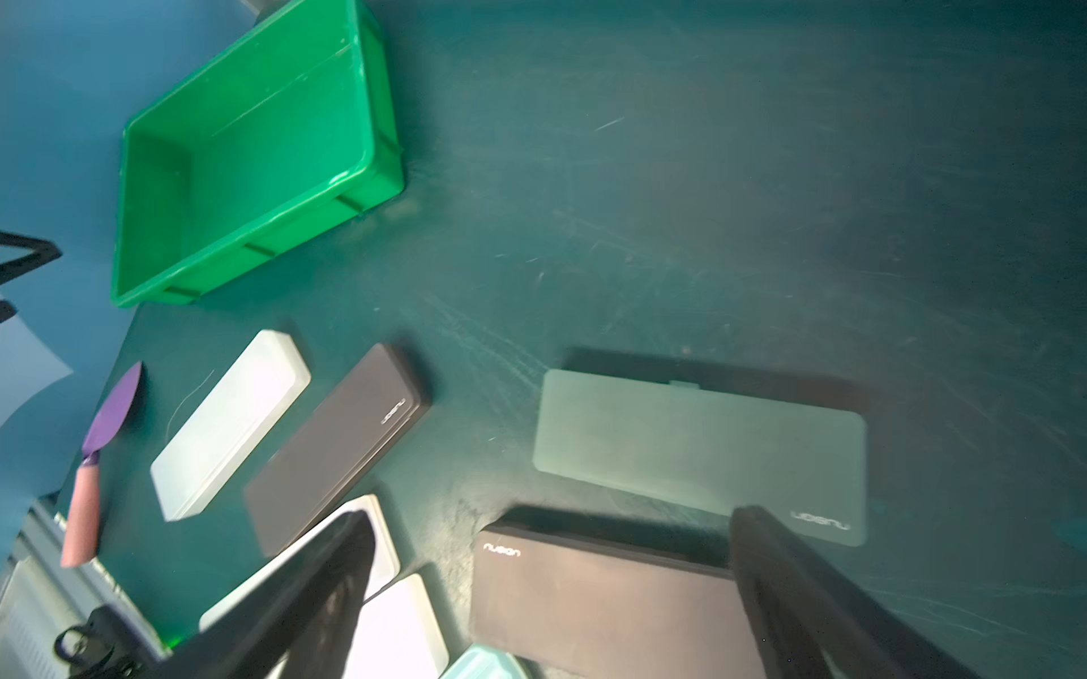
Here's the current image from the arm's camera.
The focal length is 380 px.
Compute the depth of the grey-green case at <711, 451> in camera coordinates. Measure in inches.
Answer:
9.5in
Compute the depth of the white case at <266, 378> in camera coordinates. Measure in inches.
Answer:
15.0in
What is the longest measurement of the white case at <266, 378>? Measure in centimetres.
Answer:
21.1cm
